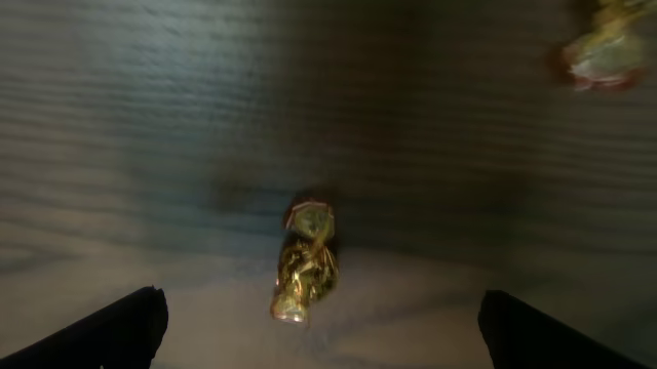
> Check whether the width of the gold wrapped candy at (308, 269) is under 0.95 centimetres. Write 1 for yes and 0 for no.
0
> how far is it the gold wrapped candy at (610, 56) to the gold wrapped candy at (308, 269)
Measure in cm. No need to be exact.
About 12 centimetres.
